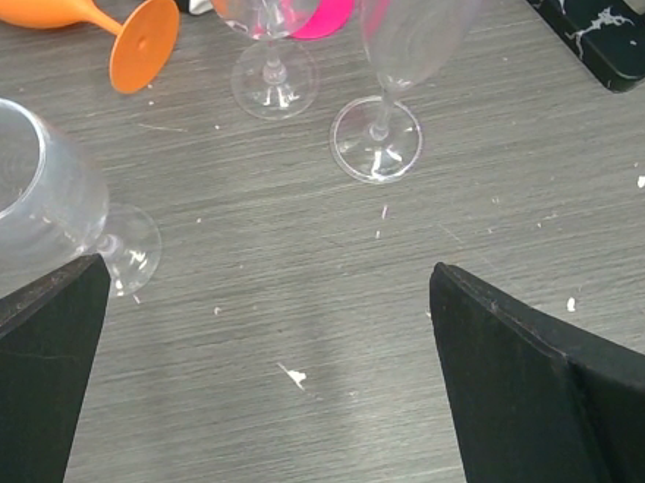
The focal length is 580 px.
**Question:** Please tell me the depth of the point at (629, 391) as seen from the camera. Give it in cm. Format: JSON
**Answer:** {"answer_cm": 7.2}

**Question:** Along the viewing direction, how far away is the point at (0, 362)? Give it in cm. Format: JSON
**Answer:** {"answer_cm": 8.9}

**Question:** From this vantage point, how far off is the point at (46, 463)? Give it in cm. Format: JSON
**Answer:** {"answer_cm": 11.0}

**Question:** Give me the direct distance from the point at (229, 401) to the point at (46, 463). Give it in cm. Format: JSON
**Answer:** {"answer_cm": 27.4}

